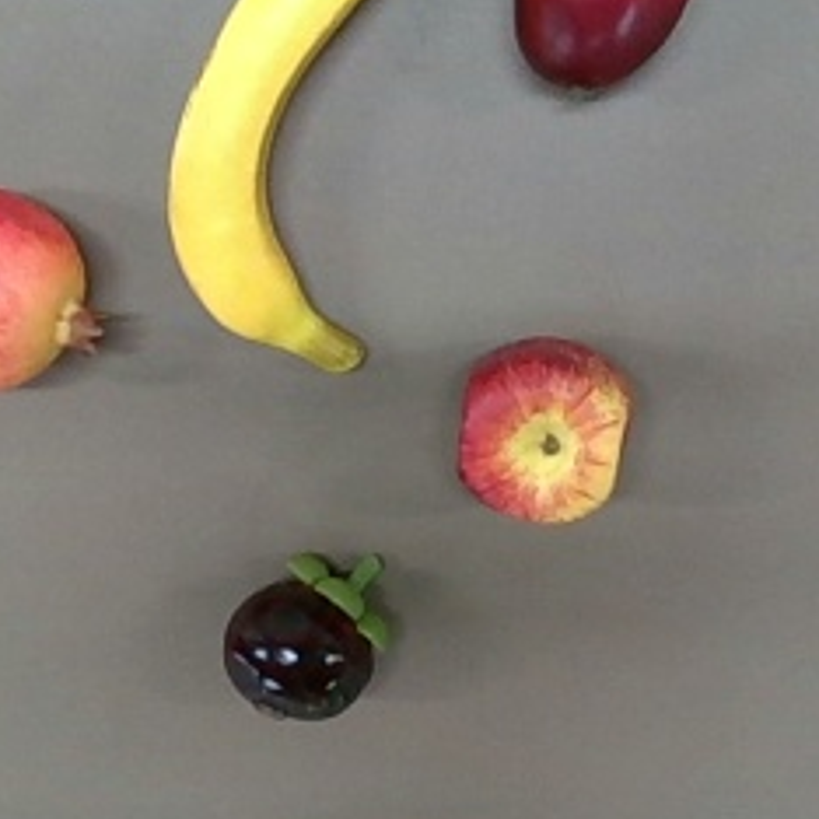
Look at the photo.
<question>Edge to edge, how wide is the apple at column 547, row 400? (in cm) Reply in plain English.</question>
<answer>The apple at column 547, row 400 is roughly 6.0 centimeters across.</answer>
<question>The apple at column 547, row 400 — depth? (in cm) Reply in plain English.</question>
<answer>The camera sees the apple at column 547, row 400 at a depth of 50.4 centimeters.</answer>
